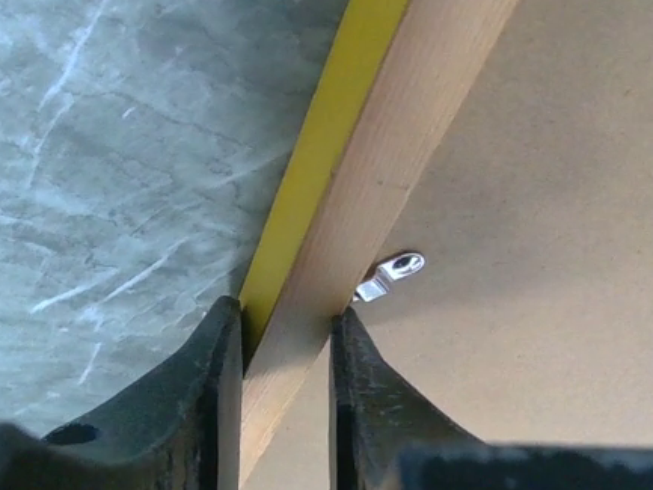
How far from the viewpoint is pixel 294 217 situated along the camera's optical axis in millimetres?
122

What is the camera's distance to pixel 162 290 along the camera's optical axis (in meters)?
0.149

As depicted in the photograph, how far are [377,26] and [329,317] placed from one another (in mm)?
64

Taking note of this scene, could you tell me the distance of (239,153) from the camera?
0.122 meters

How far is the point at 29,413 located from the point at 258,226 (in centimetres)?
9.5

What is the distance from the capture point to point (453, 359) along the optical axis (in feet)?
0.568

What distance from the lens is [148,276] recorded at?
5.69 inches

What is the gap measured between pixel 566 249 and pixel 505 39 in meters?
0.060

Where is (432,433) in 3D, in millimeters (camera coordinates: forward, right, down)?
(78, 12, 22)

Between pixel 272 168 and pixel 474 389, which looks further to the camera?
pixel 474 389

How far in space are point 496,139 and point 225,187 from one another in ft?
0.172

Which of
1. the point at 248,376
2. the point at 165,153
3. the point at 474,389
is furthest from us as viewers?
the point at 474,389

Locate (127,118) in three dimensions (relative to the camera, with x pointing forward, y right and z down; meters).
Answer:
(0.112, -0.035, -0.022)

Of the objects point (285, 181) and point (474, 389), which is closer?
point (285, 181)

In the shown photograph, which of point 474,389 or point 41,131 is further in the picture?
point 474,389

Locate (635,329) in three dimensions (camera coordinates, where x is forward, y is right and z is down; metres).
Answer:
(0.177, 0.084, 0.023)

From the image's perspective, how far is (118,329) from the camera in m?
0.158

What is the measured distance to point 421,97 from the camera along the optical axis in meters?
0.097

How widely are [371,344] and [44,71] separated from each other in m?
0.070

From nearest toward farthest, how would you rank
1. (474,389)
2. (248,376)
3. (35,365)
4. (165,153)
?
(248,376) → (165,153) → (35,365) → (474,389)

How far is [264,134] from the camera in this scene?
0.120m

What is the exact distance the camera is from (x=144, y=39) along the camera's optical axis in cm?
10.2

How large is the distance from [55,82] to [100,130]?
12 mm
